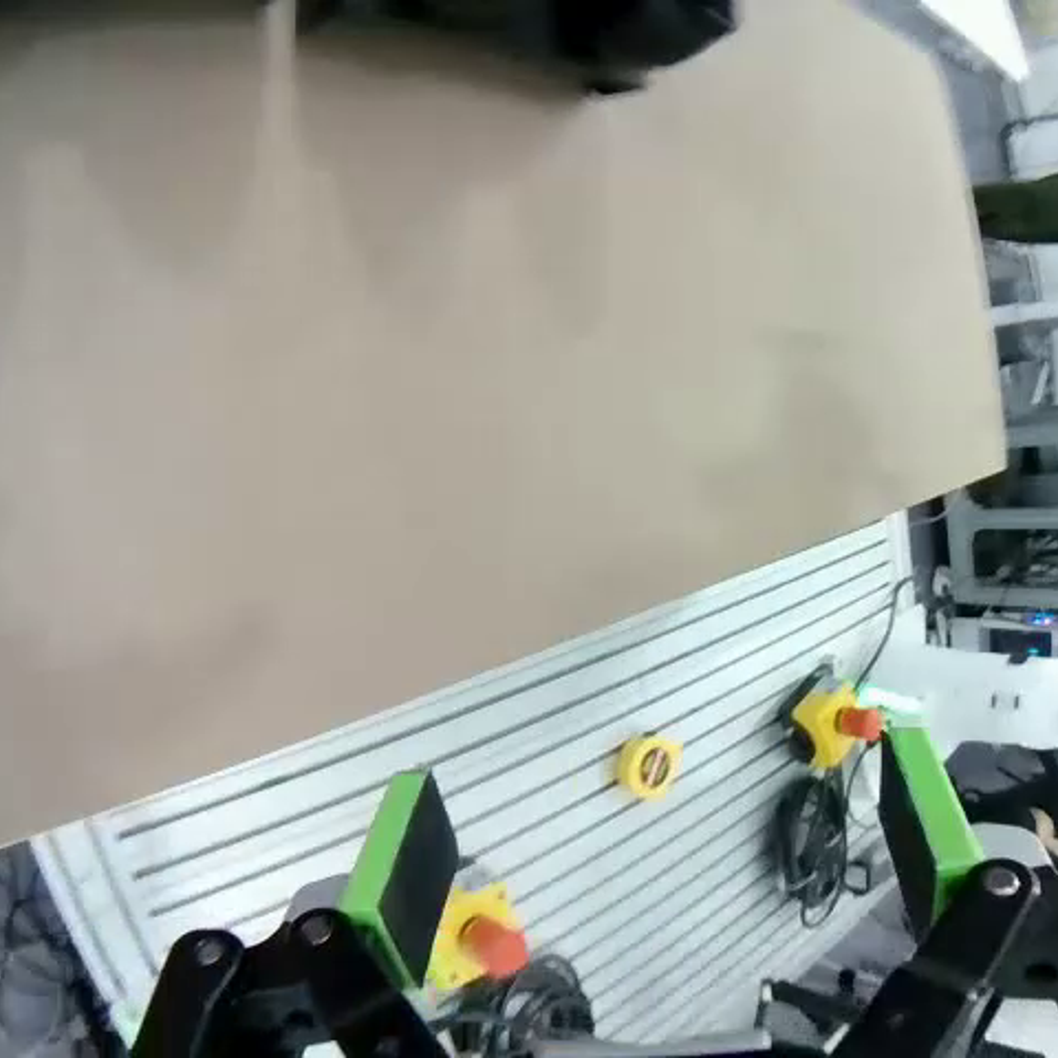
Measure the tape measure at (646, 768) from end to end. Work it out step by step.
Actual size ≈ 5.7 cm
Endpoints: (638, 796), (657, 737)
Size in the image = √((657 − 638)² + (796 − 737)²) = 62 px
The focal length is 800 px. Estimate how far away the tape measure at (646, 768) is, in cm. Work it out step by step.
Distance = focal length × actual size ÷ size in the image = 800 × 5.7 ÷ 62 = 73.5 cm
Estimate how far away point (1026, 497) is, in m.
2.743
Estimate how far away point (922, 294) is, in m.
0.849
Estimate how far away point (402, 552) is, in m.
0.422
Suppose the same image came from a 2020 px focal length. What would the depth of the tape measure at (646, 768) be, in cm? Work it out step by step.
Distance = focal length × actual size ÷ size in the image = 2020 × 5.7 ÷ 62 = 185.7 cm
